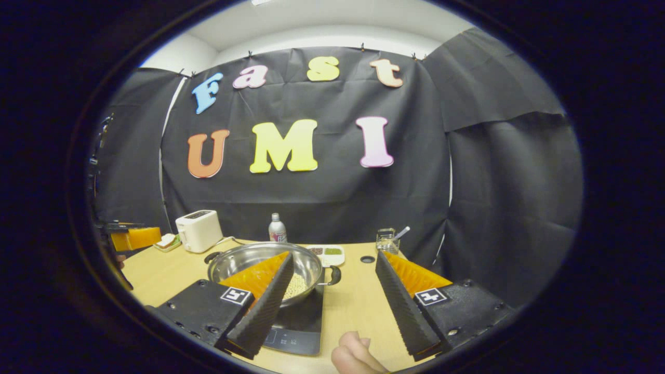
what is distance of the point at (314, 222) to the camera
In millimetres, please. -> 822 millimetres
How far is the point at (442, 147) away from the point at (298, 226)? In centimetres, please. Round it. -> 92 centimetres
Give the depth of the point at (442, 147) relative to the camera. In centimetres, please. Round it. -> 75 centimetres
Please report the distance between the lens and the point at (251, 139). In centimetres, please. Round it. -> 76 centimetres
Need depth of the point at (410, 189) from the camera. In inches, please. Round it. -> 31 inches
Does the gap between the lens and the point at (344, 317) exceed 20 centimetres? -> yes
